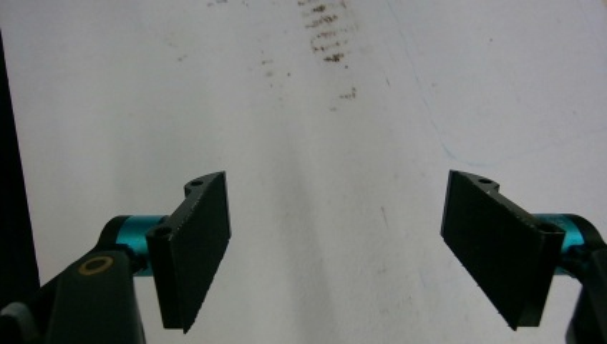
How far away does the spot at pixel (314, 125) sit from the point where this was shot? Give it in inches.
9.5 in
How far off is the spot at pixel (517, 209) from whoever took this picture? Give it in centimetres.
7.7 cm
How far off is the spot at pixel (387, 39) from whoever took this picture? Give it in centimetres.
25.9 cm
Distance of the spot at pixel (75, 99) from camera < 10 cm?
No
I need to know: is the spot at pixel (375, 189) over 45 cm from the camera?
No
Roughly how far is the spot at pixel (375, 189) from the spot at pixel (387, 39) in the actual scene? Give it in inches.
5.0 in
